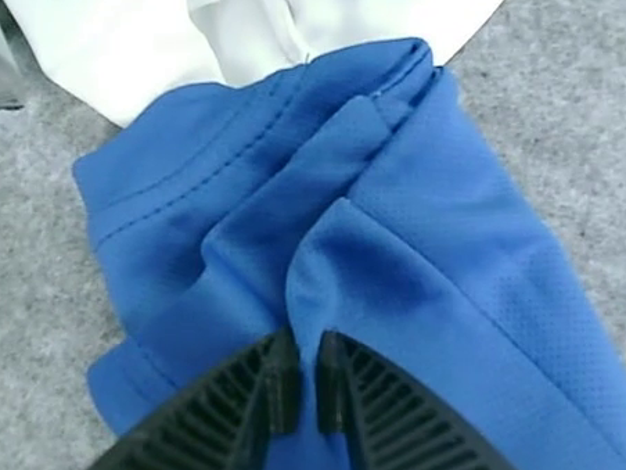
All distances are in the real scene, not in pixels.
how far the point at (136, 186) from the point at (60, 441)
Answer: 2.8 inches
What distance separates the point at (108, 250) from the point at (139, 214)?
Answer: 0.4 inches
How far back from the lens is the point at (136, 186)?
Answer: 6.0 inches
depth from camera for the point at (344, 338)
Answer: 5.1 inches
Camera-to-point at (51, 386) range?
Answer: 6.8 inches
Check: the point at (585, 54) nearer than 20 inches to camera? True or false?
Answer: True
